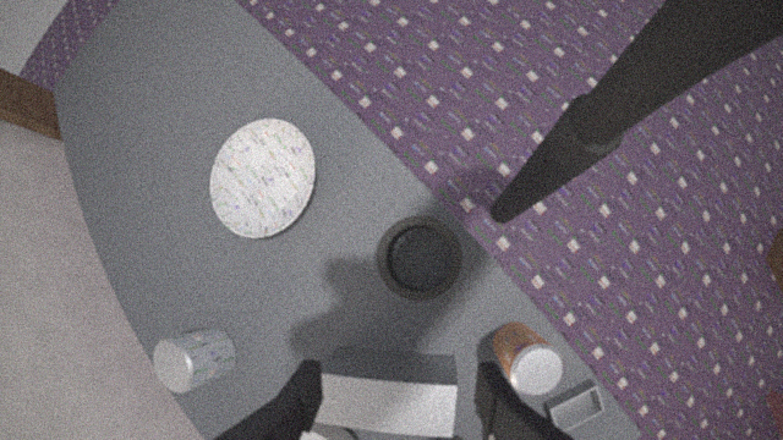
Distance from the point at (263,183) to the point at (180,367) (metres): 0.275
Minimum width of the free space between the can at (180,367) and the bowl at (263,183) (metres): 0.152
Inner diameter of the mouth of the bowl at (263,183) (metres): 0.157
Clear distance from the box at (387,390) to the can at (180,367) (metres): 0.159
